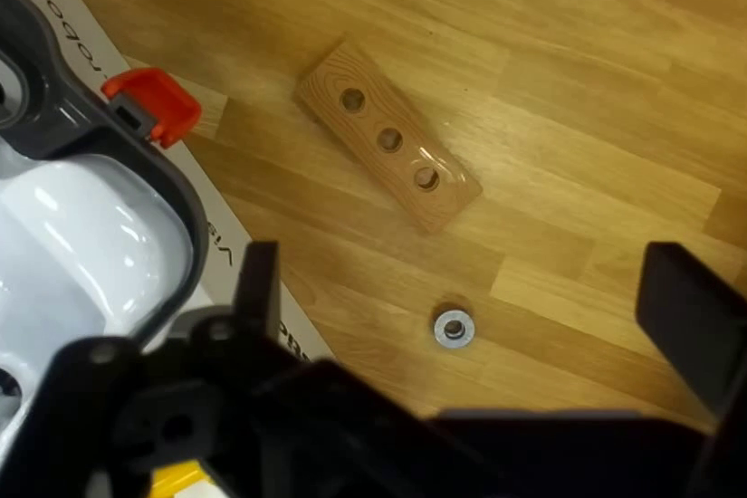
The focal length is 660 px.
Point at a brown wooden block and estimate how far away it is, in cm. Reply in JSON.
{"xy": [349, 94], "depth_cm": 37.1}
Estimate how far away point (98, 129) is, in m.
0.229
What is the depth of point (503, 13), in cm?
36.4
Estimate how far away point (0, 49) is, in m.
0.208
